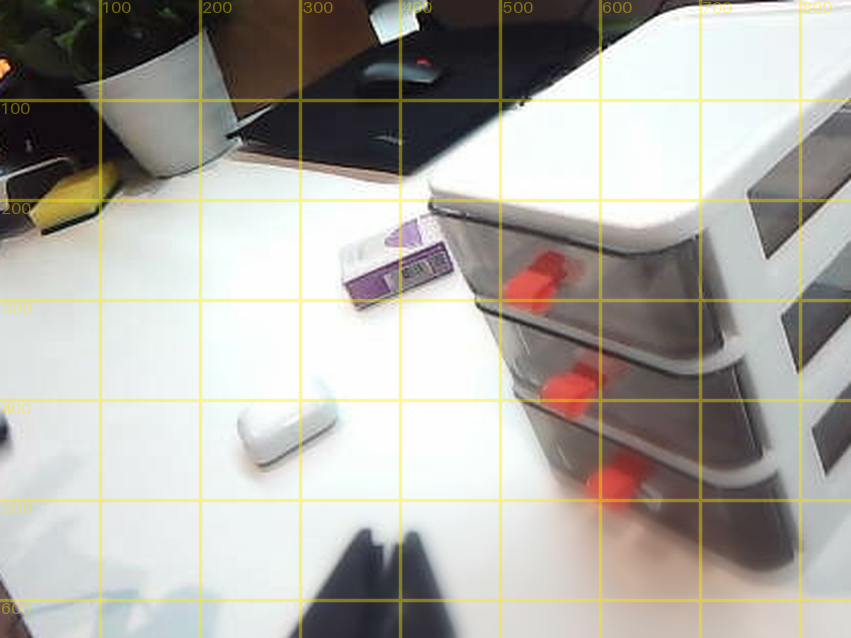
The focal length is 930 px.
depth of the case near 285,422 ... 514 mm
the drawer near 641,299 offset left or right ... right: 58 mm
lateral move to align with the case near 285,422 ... left: 104 mm
